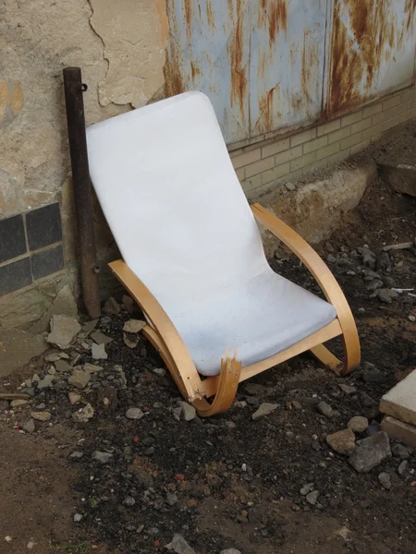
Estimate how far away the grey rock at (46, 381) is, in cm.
311.1
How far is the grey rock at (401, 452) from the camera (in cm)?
280.9
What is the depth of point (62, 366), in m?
3.191
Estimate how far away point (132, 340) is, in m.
3.334
